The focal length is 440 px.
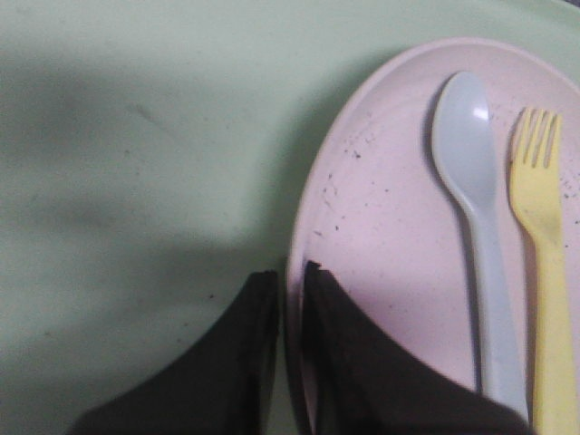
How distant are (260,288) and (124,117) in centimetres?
6.4

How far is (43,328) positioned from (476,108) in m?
0.169

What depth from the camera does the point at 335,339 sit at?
0.273 feet

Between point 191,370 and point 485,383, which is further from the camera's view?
point 485,383

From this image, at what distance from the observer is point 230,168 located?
0.141 meters

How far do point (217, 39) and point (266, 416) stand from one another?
0.369 ft

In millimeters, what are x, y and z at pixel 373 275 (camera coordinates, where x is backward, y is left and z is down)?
(-153, -29, 27)

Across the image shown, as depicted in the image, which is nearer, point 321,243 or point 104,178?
point 104,178

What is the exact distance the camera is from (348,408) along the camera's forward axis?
0.068 m

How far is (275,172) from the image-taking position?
148 millimetres

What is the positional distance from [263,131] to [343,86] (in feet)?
0.135

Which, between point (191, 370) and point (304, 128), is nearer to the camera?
point (191, 370)

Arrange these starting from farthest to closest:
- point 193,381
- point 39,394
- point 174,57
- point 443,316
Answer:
point 443,316, point 174,57, point 39,394, point 193,381

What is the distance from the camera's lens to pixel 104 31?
5.07 inches

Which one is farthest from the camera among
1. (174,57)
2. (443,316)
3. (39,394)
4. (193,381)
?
(443,316)

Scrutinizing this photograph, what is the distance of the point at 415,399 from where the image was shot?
64 mm

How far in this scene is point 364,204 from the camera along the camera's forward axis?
15.6 centimetres

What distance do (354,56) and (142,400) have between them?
5.80 inches

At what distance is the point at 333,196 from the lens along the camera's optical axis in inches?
5.84

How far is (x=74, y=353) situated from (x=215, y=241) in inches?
1.81

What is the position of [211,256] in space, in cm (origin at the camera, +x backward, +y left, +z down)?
(-13.3, 2.4, 1.7)

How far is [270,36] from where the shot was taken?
6.18 inches

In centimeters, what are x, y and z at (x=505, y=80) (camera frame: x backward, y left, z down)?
(-18.9, -9.0, -4.9)
